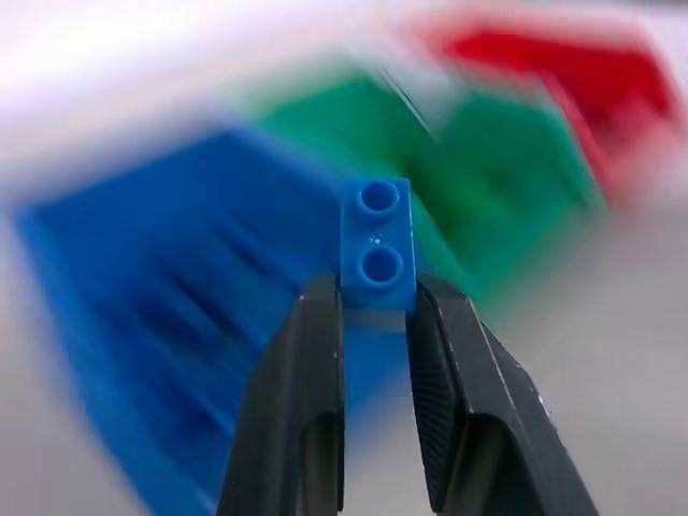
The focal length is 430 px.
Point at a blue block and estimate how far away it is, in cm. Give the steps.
Location: (378, 260)
Edge pixels: (341, 245), (413, 245)
Size in pixels = 413 - 341 = 72 px
Actual size ≈ 1.5 cm
Distance = focal length × actual size / size in pixels = 430 × 1.5 / 72 = 9.0 cm
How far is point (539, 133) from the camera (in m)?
0.237
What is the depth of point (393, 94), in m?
0.290
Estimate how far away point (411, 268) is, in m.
0.087
